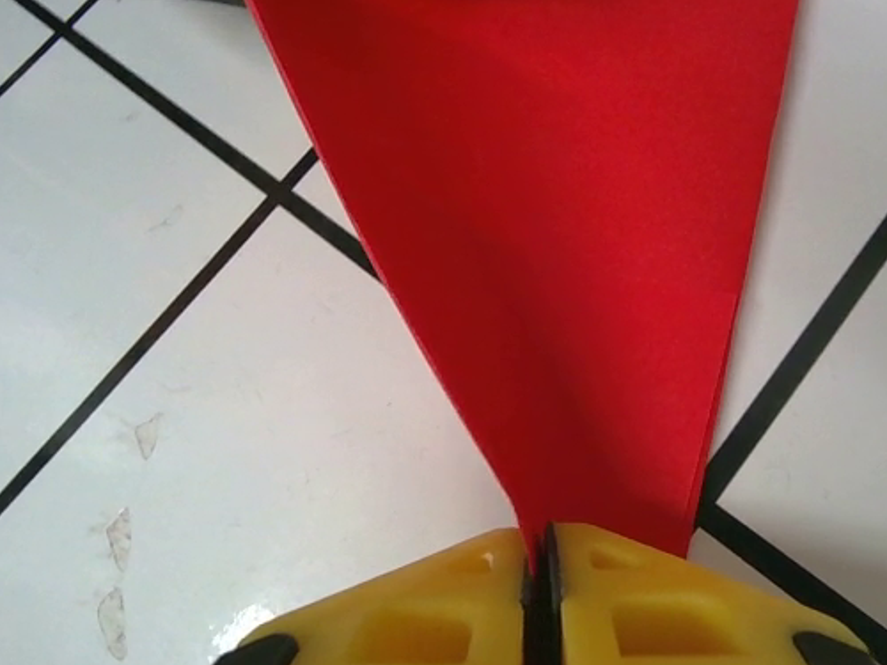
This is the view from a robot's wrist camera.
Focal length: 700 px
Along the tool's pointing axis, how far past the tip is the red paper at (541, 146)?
~5.4 centimetres

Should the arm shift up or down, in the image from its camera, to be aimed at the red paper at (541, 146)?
up

